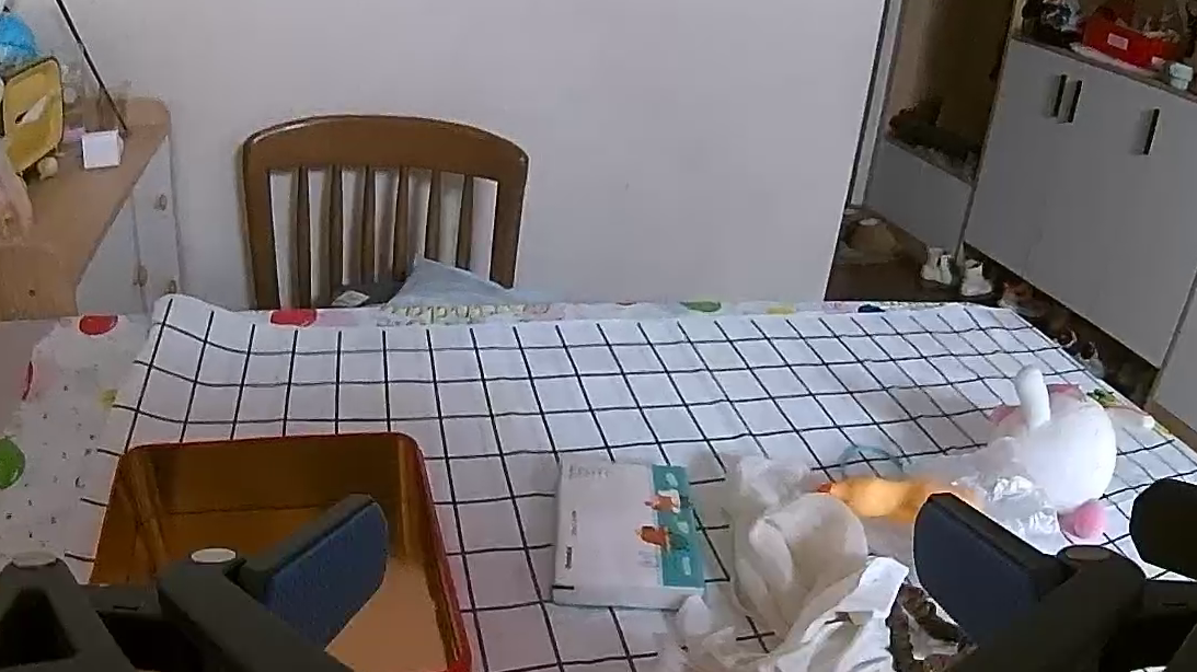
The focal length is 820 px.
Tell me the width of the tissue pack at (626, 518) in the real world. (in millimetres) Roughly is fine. 84
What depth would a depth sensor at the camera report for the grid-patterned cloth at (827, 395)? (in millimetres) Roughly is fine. 685
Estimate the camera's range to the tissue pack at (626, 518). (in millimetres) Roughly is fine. 481
